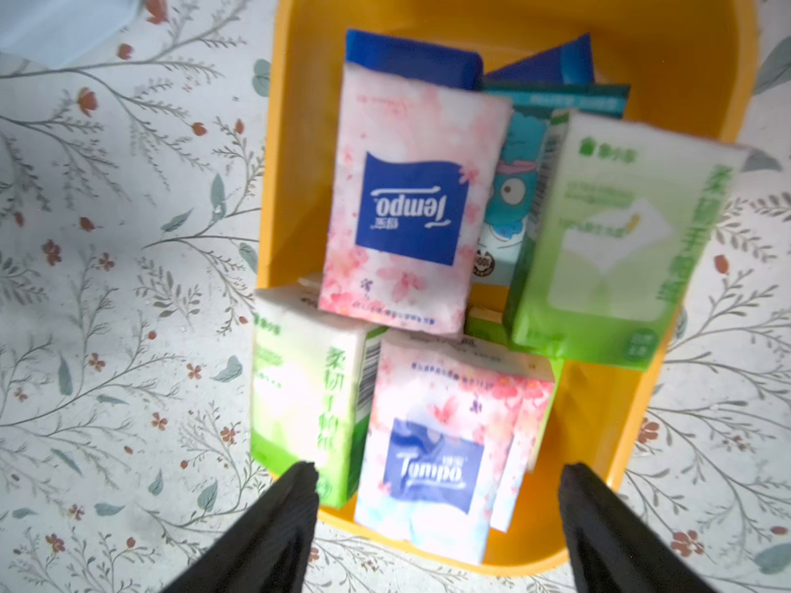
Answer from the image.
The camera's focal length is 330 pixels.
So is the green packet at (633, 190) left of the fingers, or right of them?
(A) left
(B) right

B

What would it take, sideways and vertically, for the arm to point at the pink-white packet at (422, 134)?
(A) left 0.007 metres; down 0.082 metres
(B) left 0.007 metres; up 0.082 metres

B

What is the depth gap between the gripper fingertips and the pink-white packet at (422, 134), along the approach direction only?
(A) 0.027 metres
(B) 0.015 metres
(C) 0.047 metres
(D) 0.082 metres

C

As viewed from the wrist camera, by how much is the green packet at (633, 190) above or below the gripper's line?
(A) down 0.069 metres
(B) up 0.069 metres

B

